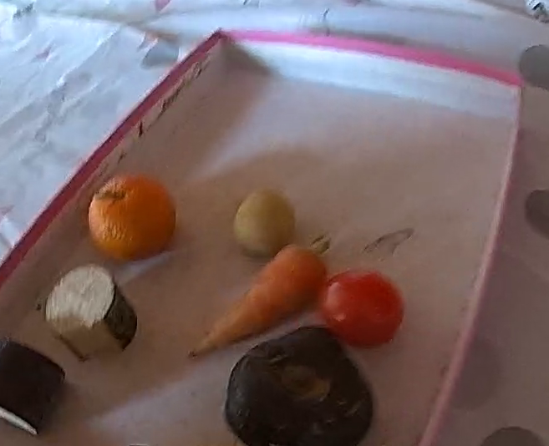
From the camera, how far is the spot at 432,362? ~0.178 metres
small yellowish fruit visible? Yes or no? Yes
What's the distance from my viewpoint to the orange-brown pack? Not in the image
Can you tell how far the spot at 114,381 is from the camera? ~0.191 metres
